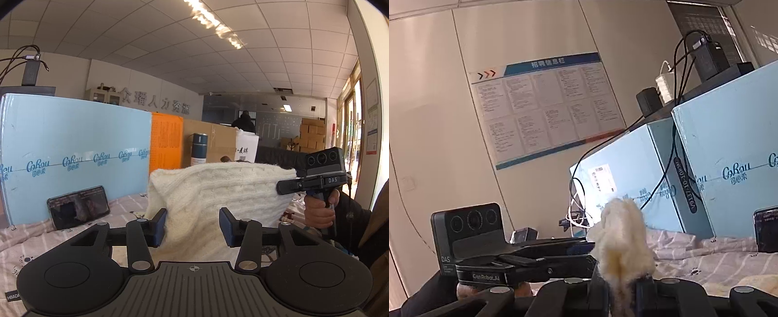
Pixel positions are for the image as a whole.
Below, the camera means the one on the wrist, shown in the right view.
How far is the spot at (479, 155) from me, looking through this camera (millimeters)? Leave out the unit. 2357
Estimate the extra distance from the camera to the spot at (611, 100) compared with the spot at (773, 234). Answer in millimeters. Leave out the unit. 2497
How far does the spot at (448, 269) lie from the point of view of this shot (millimeters)? Leave out the unit. 334
Out of the spot at (490, 278) and the spot at (407, 18), which one is the farther away? spot at (407, 18)
If I'm looking through this camera, how far away is the spot at (726, 268) (millimeters)? Leave out the unit. 454
Calculate the distance from the spot at (773, 234) to the spot at (490, 278). Answer in millimeters. Leave out the unit. 407
